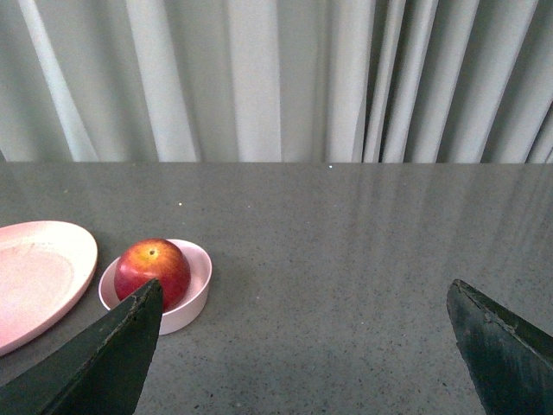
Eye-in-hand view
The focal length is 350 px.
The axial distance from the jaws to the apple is 20.6 centimeters.
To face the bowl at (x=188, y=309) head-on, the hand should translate 9.9 centimeters left and 19.5 centimeters down.
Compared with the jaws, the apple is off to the left.
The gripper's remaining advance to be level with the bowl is 18.1 centimeters.
